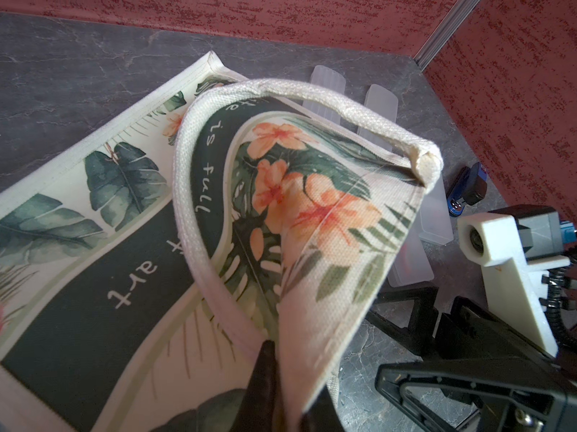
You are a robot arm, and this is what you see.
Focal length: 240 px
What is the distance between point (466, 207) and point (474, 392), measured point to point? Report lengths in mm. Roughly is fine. 485
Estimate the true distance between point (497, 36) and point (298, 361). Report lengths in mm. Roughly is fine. 866
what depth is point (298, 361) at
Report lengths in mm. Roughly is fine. 69
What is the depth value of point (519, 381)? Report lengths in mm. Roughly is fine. 126
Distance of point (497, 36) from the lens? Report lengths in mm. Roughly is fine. 601
